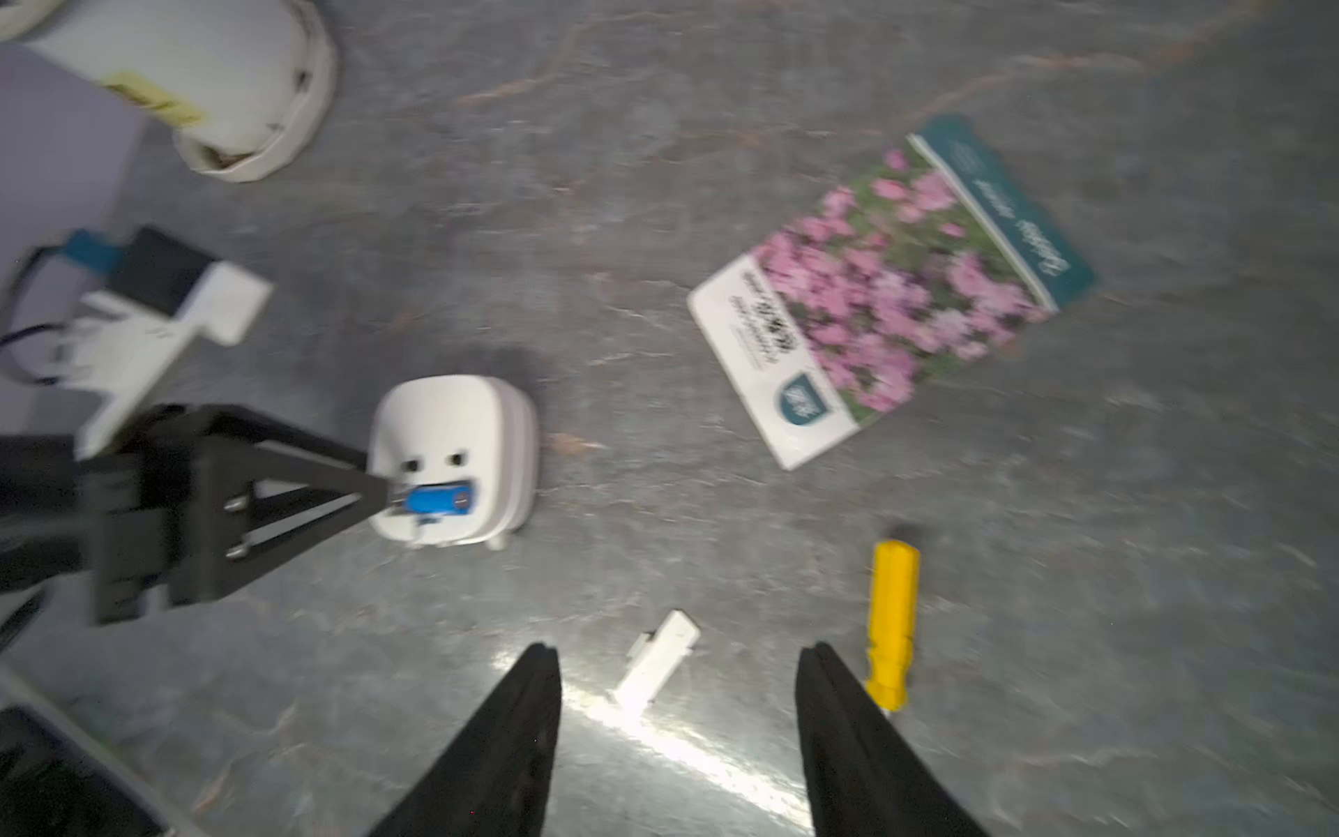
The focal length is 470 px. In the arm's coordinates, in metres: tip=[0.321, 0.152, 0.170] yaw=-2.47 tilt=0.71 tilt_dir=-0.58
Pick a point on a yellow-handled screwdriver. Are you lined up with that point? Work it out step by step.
Yellow-handled screwdriver: at (895, 553)
Going straight down, the gripper lands at: (753, 574)
Error right in the image ≈ 0.066 m
Error up in the image ≈ 0.013 m
Image right, in the arm's axes = (cos(yaw), sin(yaw)) = (cos(-2.47), sin(-2.47)) = (-0.783, -0.622)
Image up, in the arm's axes = (-sin(yaw), cos(yaw)) = (0.622, -0.783)
Move = error right * image right + error up * image up = 0.066 * (-0.783, -0.622) + 0.013 * (0.622, -0.783) = (-0.044, -0.051) m
New position = tip + move = (0.321, 0.152) + (-0.044, -0.051) = (0.277, 0.101) m
Distance to move = sqrt((-0.044)^2 + (-0.051)^2) = 0.067 m
Lined up (within 0.02 m)? 0.067 >= 0.02, so no
